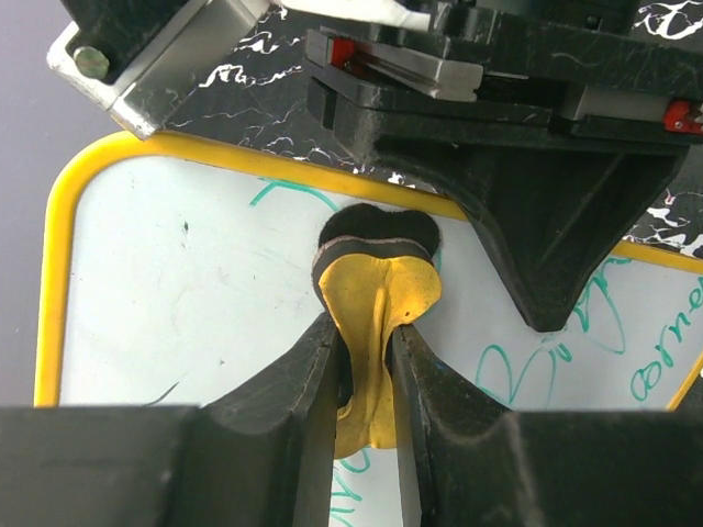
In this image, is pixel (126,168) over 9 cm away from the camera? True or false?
true
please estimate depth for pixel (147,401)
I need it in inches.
about 5.9 in
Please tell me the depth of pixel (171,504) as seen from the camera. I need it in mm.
about 30 mm
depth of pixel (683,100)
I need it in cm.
about 11.4 cm
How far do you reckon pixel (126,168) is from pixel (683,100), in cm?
about 13.9 cm
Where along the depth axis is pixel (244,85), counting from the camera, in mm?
about 579 mm
